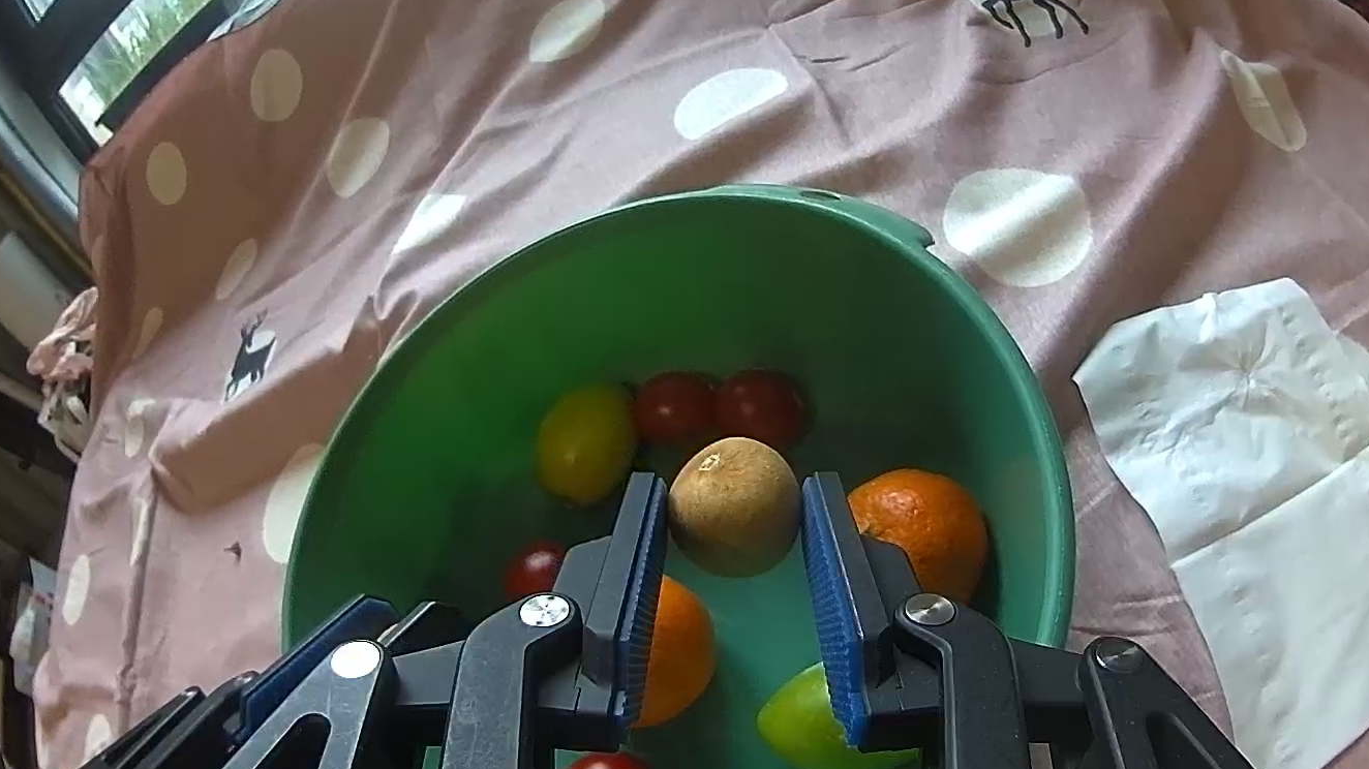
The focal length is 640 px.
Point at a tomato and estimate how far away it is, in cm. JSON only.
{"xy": [757, 403], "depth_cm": 20.2}
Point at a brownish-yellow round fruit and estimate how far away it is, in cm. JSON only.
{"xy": [734, 501], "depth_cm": 11.2}
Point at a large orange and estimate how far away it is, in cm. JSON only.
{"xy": [918, 511], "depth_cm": 14.7}
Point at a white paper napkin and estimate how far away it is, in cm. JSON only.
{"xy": [1234, 418], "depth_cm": 16.2}
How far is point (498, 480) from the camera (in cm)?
21.8
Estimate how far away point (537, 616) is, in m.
0.08
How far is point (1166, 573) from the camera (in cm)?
14.4
